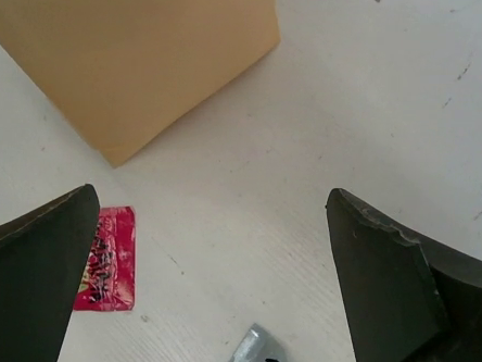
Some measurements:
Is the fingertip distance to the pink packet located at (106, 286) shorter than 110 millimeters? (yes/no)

No

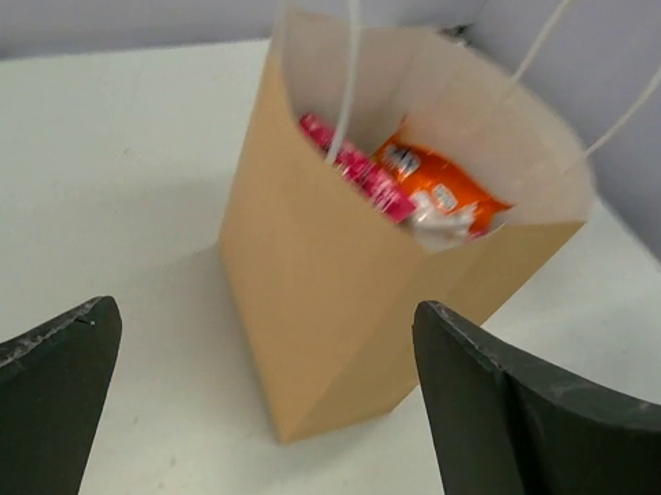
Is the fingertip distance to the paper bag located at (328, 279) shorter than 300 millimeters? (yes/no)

Yes

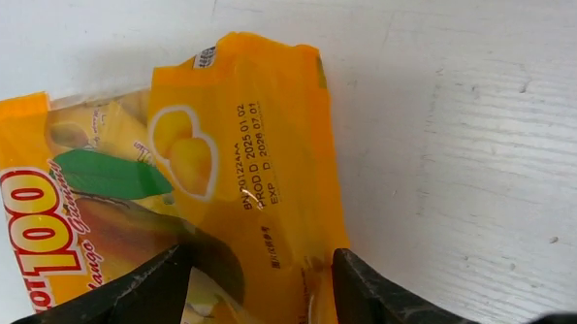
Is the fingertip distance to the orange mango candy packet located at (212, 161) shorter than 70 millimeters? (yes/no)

Yes

